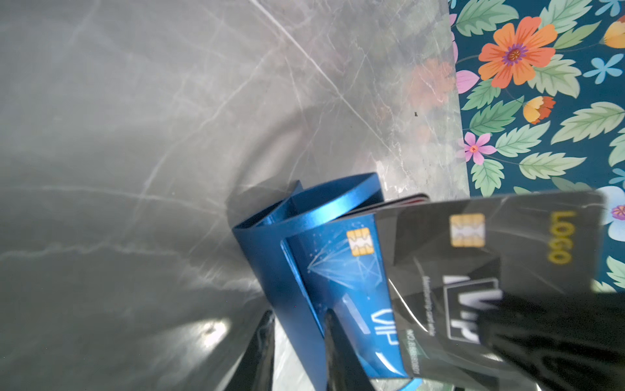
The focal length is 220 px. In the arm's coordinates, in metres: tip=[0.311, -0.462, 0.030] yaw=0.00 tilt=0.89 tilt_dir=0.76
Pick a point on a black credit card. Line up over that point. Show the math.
Black credit card: pixel (474, 258)
Spot straight below the gripper: (305, 319)
Error right in the image ≈ 0.015 m
Error up in the image ≈ 0.029 m
Image right, in the arm's axes = (cos(yaw), sin(yaw)) = (cos(0.00), sin(0.00)) = (1.000, 0.000)
Image up, in the arm's axes = (-sin(yaw), cos(yaw)) = (0.000, 1.000)
Move = error right × image right + error up × image up = 0.015 × (1.000, 0.000) + 0.029 × (0.000, 1.000) = (0.015, 0.029) m
Target = tip + move = (0.311, -0.462) + (0.015, 0.029) = (0.326, -0.433) m
Distance to move = √(0.015² + 0.029²) = 0.033 m
Lined up already (within 0.02 m)? 0.033 ≥ 0.02, so no
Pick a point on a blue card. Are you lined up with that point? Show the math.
Blue card: pixel (347, 270)
Spot straight below the gripper: (305, 319)
Error right in the image ≈ 0.001 m
Error up in the image ≈ 0.022 m
Image right, in the arm's axes = (cos(yaw), sin(yaw)) = (cos(0.00), sin(0.00)) = (1.000, 0.000)
Image up, in the arm's axes = (-sin(yaw), cos(yaw)) = (0.000, 1.000)
Move = error right × image right + error up × image up = 0.001 × (1.000, 0.000) + 0.022 × (0.000, 1.000) = (0.001, 0.022) m
Target = tip + move = (0.311, -0.462) + (0.001, 0.022) = (0.312, -0.440) m
Distance to move = √(0.001² + 0.022²) = 0.022 m
Lined up (within 0.02 m)? 0.022 ≥ 0.02, so no
